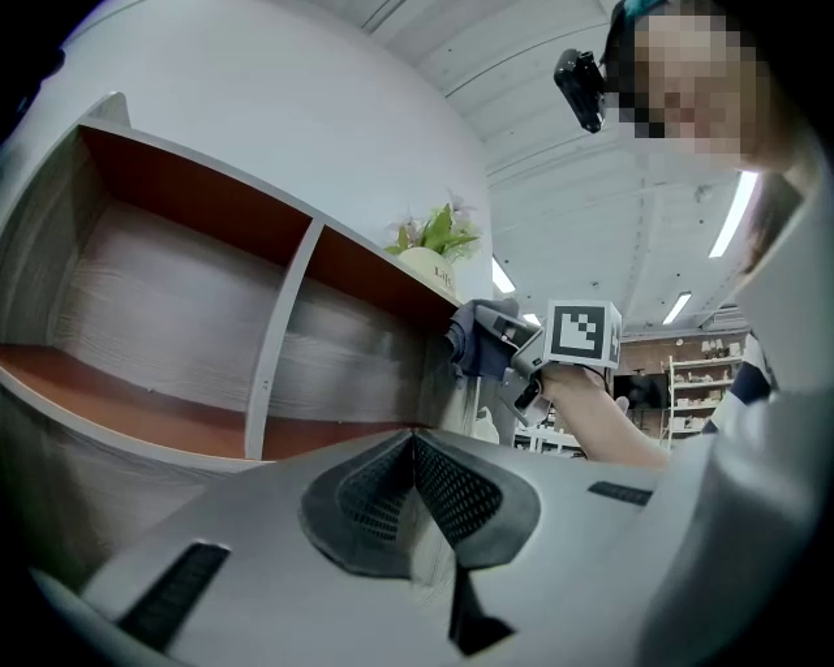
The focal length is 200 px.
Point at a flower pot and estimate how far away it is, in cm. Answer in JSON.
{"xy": [421, 261], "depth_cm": 29.3}
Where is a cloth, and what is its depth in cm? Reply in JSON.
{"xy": [478, 354], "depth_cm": 29.3}
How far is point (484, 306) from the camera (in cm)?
28.5
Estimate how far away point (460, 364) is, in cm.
29.4
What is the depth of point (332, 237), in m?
0.175
